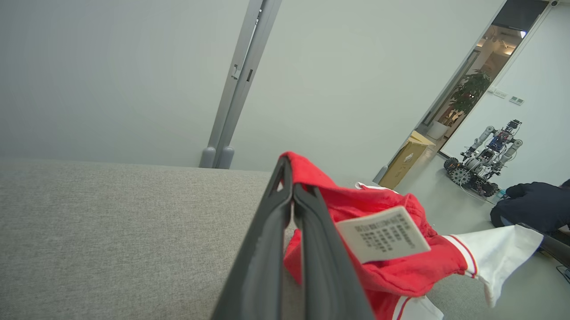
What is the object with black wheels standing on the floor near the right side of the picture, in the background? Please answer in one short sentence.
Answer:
It appears to be a wheeled robot.
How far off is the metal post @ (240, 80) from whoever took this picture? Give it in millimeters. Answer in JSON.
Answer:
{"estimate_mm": 562}
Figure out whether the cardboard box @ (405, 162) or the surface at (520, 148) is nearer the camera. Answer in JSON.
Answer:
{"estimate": "cardboard box @ (405, 162)"}
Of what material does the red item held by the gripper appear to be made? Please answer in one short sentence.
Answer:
It appears to be made of fabric.
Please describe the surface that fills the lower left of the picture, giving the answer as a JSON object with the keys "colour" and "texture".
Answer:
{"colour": "grey", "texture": "finely speckled"}
